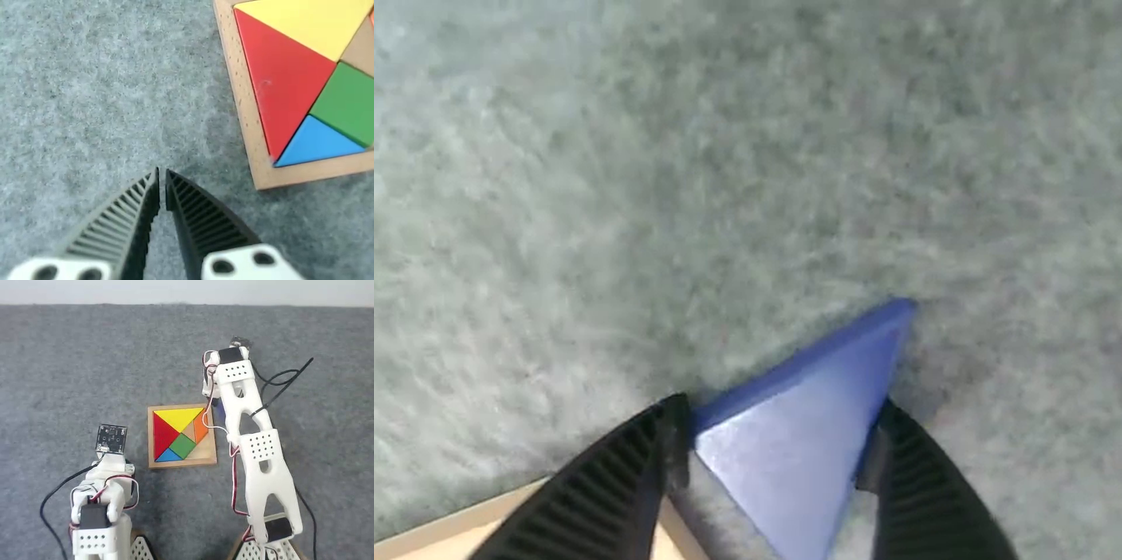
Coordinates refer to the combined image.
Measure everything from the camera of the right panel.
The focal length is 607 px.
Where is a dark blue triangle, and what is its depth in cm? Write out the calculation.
Location: (800, 435)
Endpoints: (718, 395), (865, 448)
Apparent size = sqrt((865 - 718)**2 + (448 - 395)**2) = 156 px
Real size ~ 3.2 cm
Distance = focal length * real size / apparent size = 607 * 3.2 / 156 = 12.5 cm
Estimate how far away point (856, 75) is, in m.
0.100
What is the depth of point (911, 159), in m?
0.105
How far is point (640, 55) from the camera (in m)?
0.101
